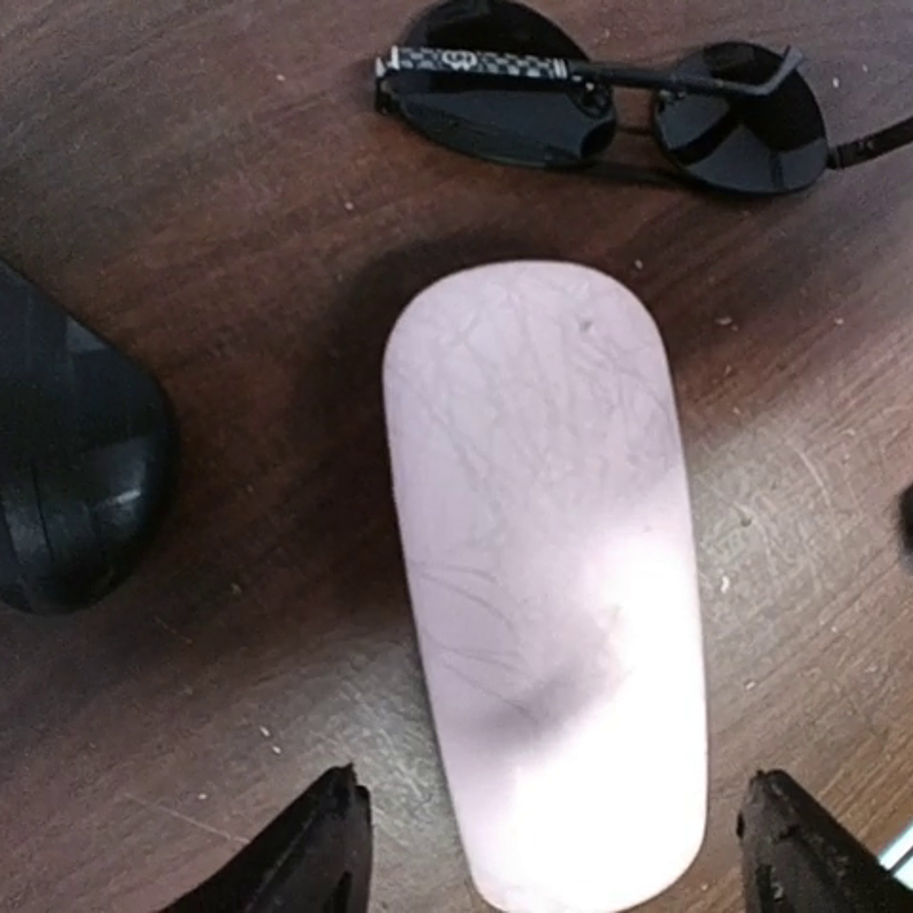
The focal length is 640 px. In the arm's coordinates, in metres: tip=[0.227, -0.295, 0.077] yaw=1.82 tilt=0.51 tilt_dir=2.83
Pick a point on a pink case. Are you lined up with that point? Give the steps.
Pink case: at (543, 489)
Where the gripper would land: (512, 736)
Error right in the picture ≈ 0.006 m
Error up in the picture ≈ 0.051 m
Picture right, in the arm's axes = (cos(yaw), sin(yaw)) = (cos(1.82), sin(1.82)) = (-0.247, 0.969)
Picture up, in the arm's axes = (-sin(yaw), cos(yaw)) = (-0.969, -0.247)
Move = error right × picture right + error up × picture up = 0.006 × (-0.247, 0.969) + 0.051 × (-0.969, -0.247) = (-0.051, -0.007) m
New position = tip + move = (0.227, -0.295) + (-0.051, -0.007) = (0.176, -0.302) m
Length of the move = √((-0.051)² + (-0.007)²) = 0.051 m
Lined up (within 0.02 m)? 0.051 ≥ 0.02, so no
